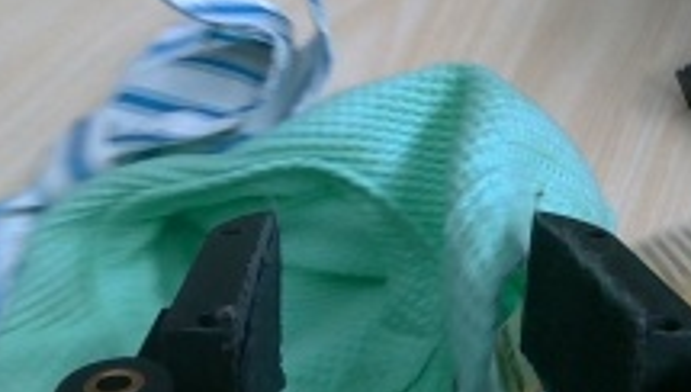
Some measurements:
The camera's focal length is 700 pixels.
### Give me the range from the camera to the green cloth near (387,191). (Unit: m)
0.127 meters from the camera.

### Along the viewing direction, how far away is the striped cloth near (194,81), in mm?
I'd say 202 millimeters.

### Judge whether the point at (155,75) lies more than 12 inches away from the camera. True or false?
False.

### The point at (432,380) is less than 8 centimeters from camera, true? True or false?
False.

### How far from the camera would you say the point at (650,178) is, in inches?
Looks like 8.8 inches.

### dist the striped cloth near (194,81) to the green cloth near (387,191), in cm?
Around 9.7 centimeters, point to point.

